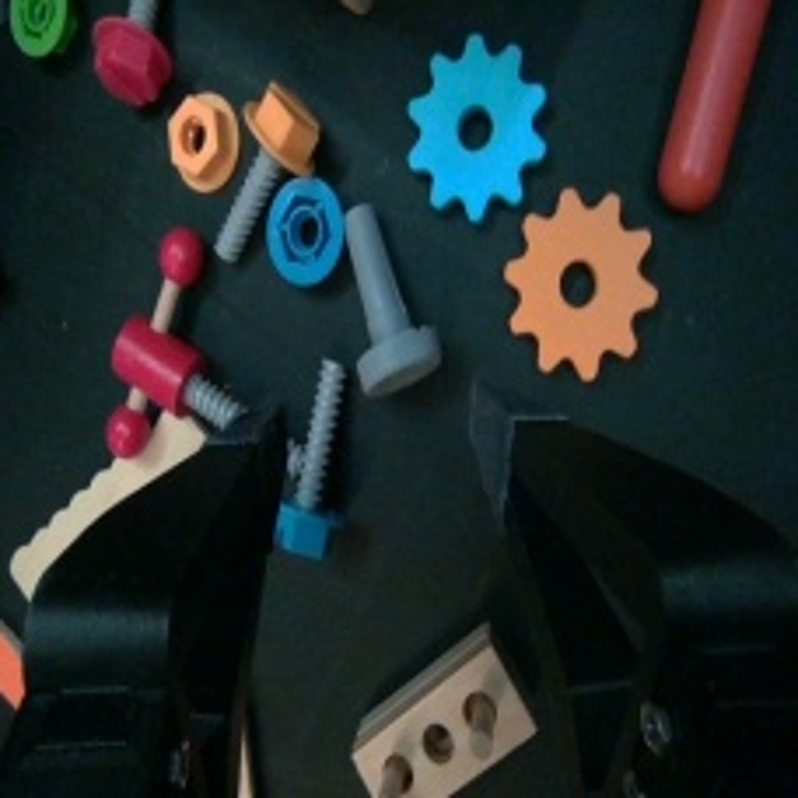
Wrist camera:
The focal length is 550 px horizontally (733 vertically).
The blue screw seen at (313, 491) is the destination. Which way should the red screw seen at (155, 358) be pushed: left or right?
Answer: right
The red screw seen at (155, 358) is fixed in place; which horizontal direction should the blue washer be shifted to reach it?
Answer: left
what move in the camera's directions, left/right, up/down and forward/back, gets the red screw seen at (155, 358) to where the orange nut seen at (204, 141) is? Report lengths in m. Use signs: + is right and up and forward.
Answer: (0.018, 0.076, 0.013)
Is the orange nut too wide relative to a 0.05 m gripper opening?
Answer: no
Which way in the image, up or down, should the robot move the blue screw seen at (313, 491) to put it at the blue washer?
Answer: up
Can you confirm whether the blue washer is narrower than 0.02 m?
Answer: no
